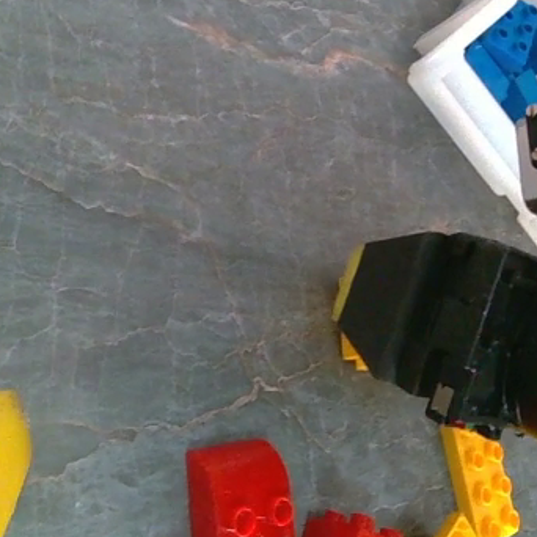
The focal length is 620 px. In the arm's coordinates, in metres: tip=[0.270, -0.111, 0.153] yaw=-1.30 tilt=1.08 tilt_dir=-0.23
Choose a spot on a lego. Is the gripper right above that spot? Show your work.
Lego: pixel (239, 484)
Spot straight below the gripper: (26, 450)
Offset right in the picture ≈ 0.068 m
Offset up in the picture ≈ -0.010 m
Picture right, in the arm's axes = (cos(yaw), sin(yaw)) = (cos(-1.30), sin(-1.30)) = (0.267, -0.964)
Picture up, in the arm's axes = (-sin(yaw), cos(yaw)) = (0.964, 0.267)
Move = offset right · picture right + offset up · picture up = 0.068 · (0.267, -0.964) + (-0.010) · (0.964, 0.267) = (0.009, -0.068) m
Target = tip + move = (0.270, -0.111) + (0.009, -0.068) = (0.279, -0.179) m
Distance to move = √(0.009² + (-0.068)²) = 0.069 m
Lined up (within 0.02 m)? 0.069 ≥ 0.02, so no
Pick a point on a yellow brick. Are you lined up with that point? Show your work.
Yellow brick: pixel (484, 487)
Spot straight below the gripper: (26, 450)
Offset right in the picture ≈ 0.210 m
Offset up in the picture ≈ -0.014 m
Picture right, in the arm's axes = (cos(yaw), sin(yaw)) = (cos(-1.30), sin(-1.30)) = (0.267, -0.964)
Picture up, in the arm's axes = (-sin(yaw), cos(yaw)) = (0.964, 0.267)
Move = offset right · picture right + offset up · picture up = 0.210 · (0.267, -0.964) + (-0.014) · (0.964, 0.267) = (0.043, -0.206) m
Target = tip + move = (0.270, -0.111) + (0.043, -0.206) = (0.313, -0.317) m
Distance to move = √(0.043² + (-0.206)²) = 0.210 m
Lined up (within 0.02 m)? 0.210 ≥ 0.02, so no
